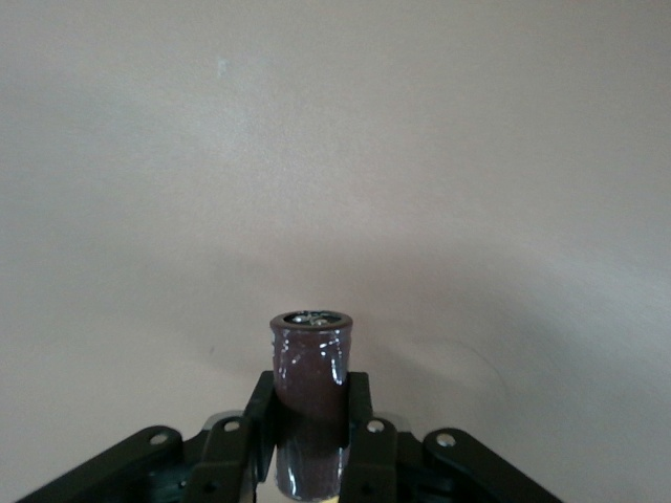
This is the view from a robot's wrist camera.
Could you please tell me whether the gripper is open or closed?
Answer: The gripper is closed around an object.
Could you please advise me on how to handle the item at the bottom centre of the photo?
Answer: Please hold it gently around its sides, without crushing it or touching its ends with metal.
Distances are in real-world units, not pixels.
how far pixel (359, 264) from pixel (282, 119)
Roughly is fine.
Answer: approx 9 cm
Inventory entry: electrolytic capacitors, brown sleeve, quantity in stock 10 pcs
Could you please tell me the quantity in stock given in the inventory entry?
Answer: 10 pcs
How far does the camera sit from pixel (437, 288)? Roughly is fine.
Answer: The camera is 22 cm from pixel (437, 288).
Distance from the capacitor near (311, 403) to pixel (321, 214)? Roughly is fine.
Answer: Estimated: 11 cm.
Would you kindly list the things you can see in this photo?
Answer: A brown cylindrical component, black gripper, pale plain surface
